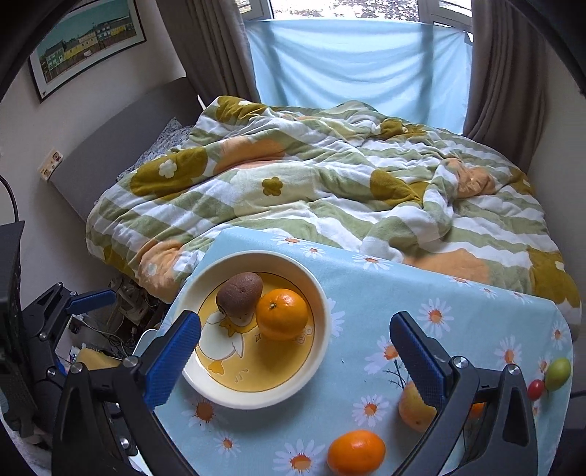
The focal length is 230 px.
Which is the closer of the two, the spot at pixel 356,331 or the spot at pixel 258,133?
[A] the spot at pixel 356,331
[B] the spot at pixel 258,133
A
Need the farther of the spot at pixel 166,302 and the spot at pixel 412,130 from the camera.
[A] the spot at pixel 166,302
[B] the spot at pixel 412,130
B
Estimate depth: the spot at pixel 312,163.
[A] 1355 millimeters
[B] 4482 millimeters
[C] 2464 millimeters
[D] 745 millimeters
D
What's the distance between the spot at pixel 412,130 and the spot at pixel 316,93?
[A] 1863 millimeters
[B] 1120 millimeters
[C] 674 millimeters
C
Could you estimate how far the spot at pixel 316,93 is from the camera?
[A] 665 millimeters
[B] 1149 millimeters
B
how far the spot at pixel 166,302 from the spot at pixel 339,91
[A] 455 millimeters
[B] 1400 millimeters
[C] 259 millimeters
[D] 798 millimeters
B
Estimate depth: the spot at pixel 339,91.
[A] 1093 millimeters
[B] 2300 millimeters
A
